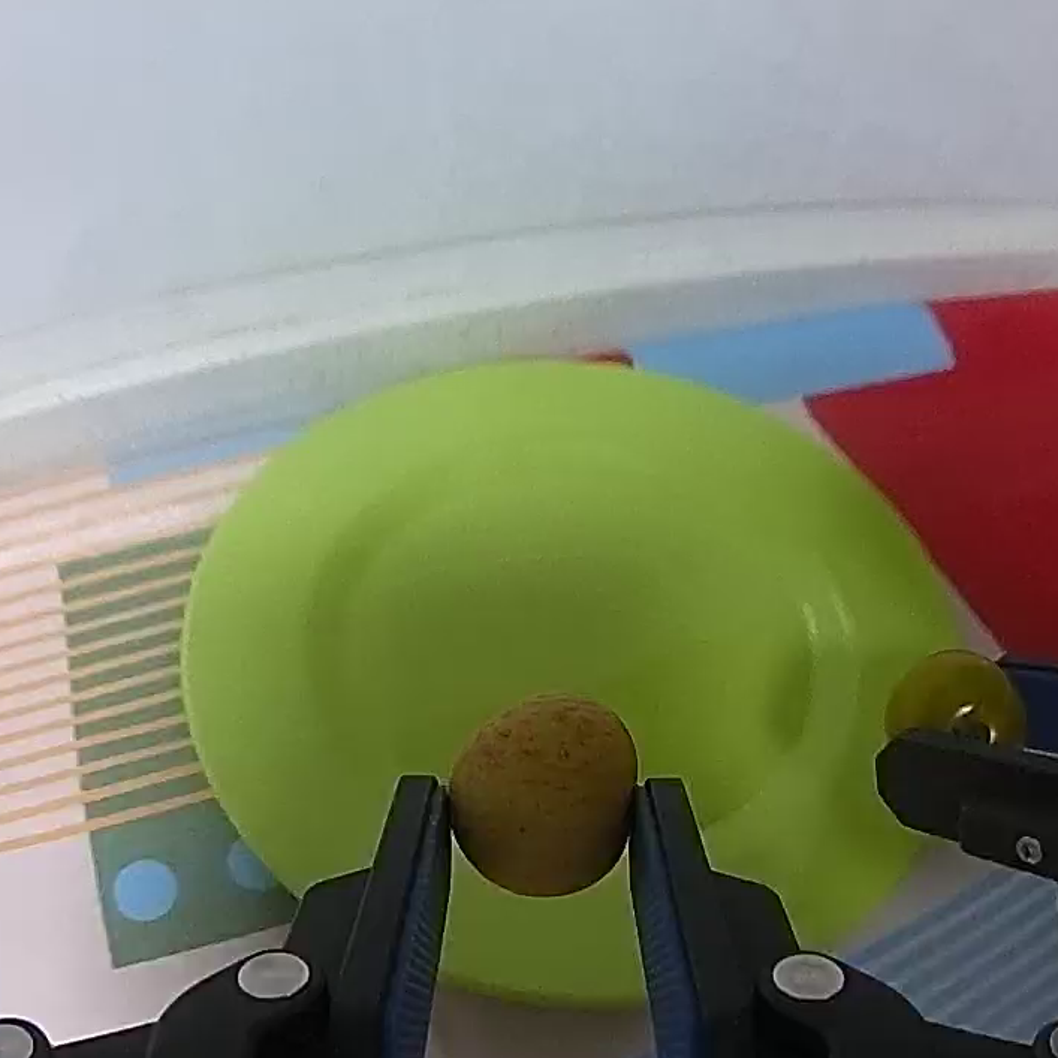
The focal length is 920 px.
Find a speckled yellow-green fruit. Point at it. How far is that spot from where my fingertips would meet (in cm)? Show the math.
Where the fingertips would meet: pixel (537, 811), depth ≈ 13.1 cm
Speckled yellow-green fruit: pixel (545, 781), depth ≈ 10.9 cm
Ahead = object depth - fingertip depth = 10.9 - 13.1 = -2.2 cm
Right of the fingertips ≈ 0.1 cm
Down from the fingertips ≈ -0.9 cm
Total distance = sqrt(ahead^2 + right^2 + down^2) = sqrt((-2.2)^2 + 0.1^2 + (-0.9)^2) = 2.4 cm
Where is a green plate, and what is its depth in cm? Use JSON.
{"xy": [478, 537], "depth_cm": 28.1}
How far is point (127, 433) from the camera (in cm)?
27.9
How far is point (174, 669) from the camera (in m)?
0.247
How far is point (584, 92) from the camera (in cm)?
27.3
